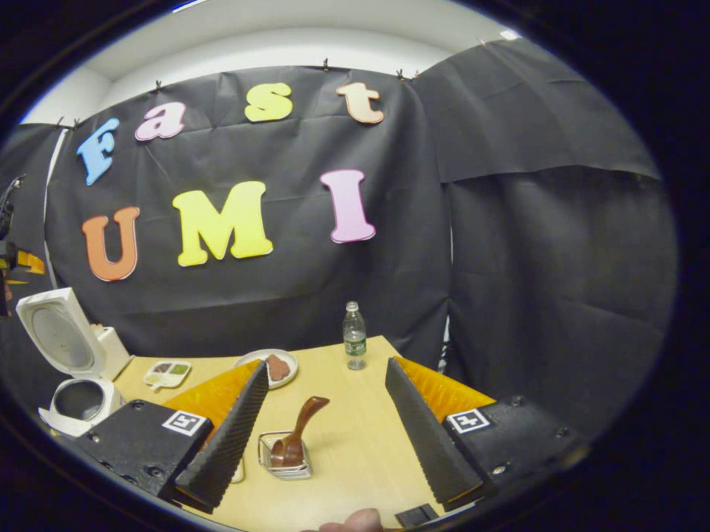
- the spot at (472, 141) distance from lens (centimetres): 74.1
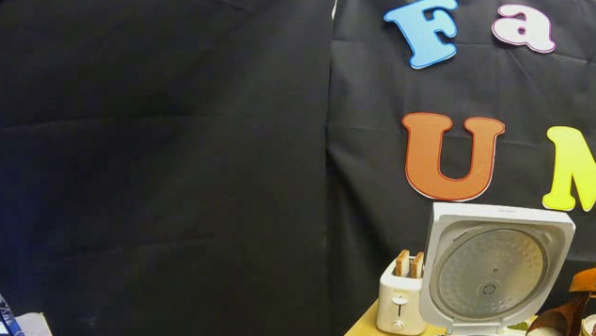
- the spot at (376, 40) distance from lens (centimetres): 91.7
